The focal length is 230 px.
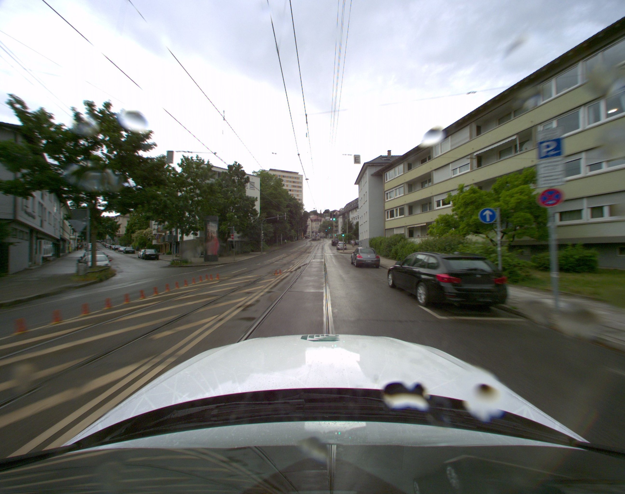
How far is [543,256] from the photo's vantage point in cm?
1202

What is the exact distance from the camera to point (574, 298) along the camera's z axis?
6311 mm

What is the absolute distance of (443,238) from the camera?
43.1 feet

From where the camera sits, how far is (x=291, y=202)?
6749cm

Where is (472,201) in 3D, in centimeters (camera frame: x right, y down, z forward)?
(978, -273, 1466)

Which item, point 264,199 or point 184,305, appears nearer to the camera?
point 184,305

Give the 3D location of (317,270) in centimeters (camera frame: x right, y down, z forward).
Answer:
(2, 157, 1523)

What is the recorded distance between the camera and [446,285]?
5388mm

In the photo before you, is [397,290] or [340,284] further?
[340,284]

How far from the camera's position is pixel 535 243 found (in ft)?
53.5

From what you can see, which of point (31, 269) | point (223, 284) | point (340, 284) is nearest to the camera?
point (340, 284)

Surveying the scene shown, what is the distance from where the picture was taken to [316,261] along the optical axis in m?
21.9

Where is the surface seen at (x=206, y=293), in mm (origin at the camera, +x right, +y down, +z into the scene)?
(-3761, 1608, 7993)

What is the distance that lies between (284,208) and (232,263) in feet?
121

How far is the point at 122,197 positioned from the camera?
1492 cm

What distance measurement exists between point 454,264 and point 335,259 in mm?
18545

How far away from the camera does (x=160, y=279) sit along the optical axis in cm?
1291

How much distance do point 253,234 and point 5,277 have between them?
94.8 feet

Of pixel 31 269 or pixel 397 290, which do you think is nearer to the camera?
pixel 397 290

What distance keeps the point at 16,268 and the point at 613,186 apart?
38330mm

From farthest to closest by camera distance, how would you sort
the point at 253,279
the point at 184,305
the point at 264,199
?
the point at 264,199
the point at 253,279
the point at 184,305

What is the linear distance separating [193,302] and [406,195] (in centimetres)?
2840

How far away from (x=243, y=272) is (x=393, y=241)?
51.0 feet
